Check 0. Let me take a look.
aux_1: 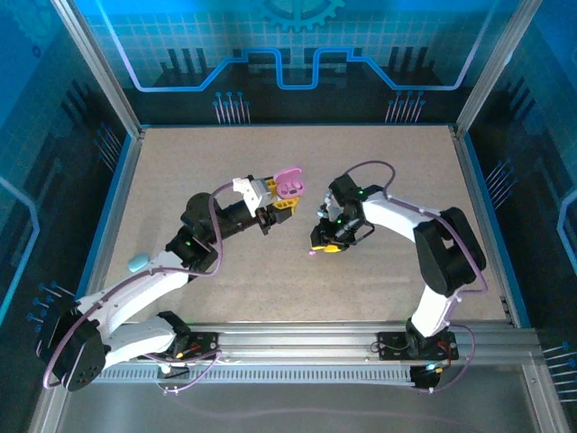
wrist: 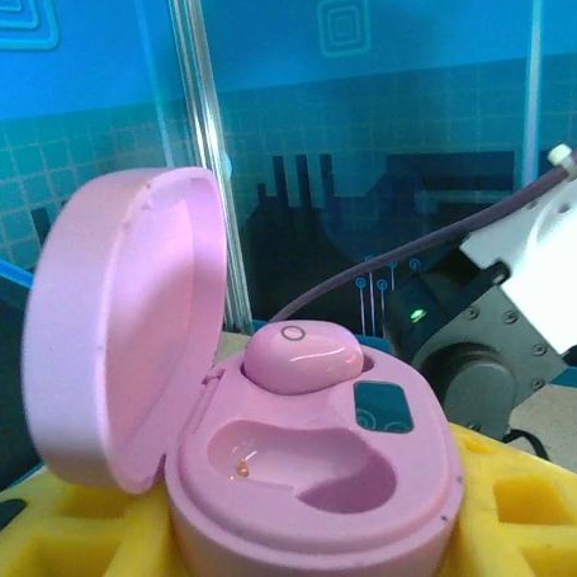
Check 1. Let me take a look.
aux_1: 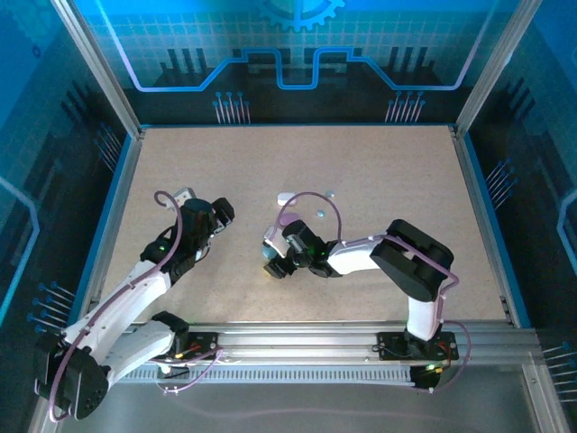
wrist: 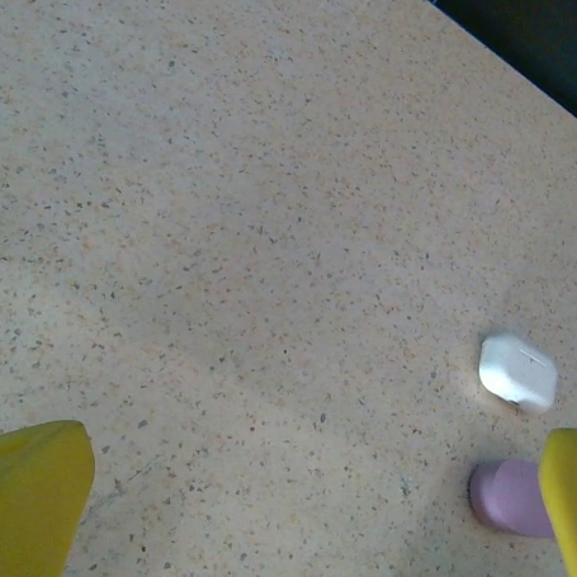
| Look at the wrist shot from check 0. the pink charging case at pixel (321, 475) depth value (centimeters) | 6.4 |
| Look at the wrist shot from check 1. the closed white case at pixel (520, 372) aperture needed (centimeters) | 5.7 |
